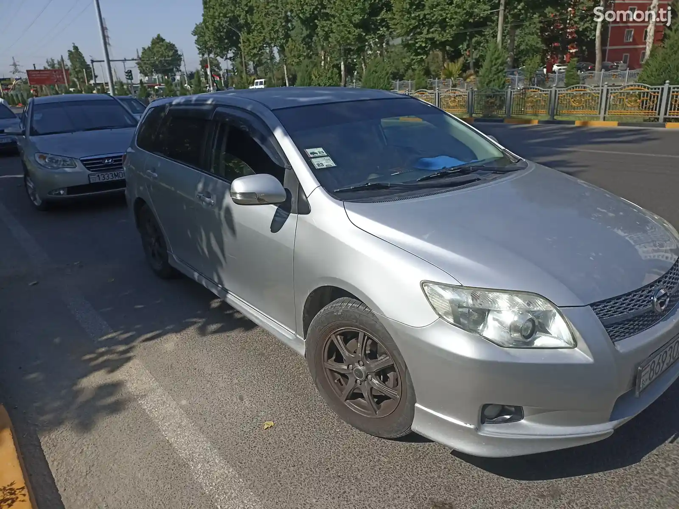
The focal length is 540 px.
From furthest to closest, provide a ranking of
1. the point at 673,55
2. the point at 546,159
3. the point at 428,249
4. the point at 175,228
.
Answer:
the point at 673,55 → the point at 546,159 → the point at 175,228 → the point at 428,249

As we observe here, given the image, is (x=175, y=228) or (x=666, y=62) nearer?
(x=175, y=228)

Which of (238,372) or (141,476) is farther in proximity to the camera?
(238,372)

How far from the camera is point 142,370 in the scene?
3.67 metres

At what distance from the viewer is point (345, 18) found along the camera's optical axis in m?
49.8

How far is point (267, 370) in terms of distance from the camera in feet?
11.7

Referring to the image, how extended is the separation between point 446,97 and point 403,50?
27.6 meters

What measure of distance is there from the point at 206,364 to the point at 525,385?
2.25 meters

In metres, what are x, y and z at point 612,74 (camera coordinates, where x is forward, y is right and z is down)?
(31.98, 16.09, -10.61)

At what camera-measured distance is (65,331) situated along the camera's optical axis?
169 inches

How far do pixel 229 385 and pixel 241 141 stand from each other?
5.16ft

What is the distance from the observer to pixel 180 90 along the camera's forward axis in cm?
5416

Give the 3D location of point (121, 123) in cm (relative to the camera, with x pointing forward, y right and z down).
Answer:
(902, -363, -219)

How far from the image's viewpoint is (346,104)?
3693mm

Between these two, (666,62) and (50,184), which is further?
(666,62)

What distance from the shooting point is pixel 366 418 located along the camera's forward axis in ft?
9.05

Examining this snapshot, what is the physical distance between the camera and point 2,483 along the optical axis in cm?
249

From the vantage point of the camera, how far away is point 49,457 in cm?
283

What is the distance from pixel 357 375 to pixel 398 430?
333 millimetres

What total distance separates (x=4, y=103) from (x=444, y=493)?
1924 centimetres

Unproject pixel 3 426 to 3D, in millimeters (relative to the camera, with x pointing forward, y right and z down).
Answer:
(2914, -1808, 923)

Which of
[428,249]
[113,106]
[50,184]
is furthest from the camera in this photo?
[113,106]

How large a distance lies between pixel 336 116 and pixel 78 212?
616 centimetres
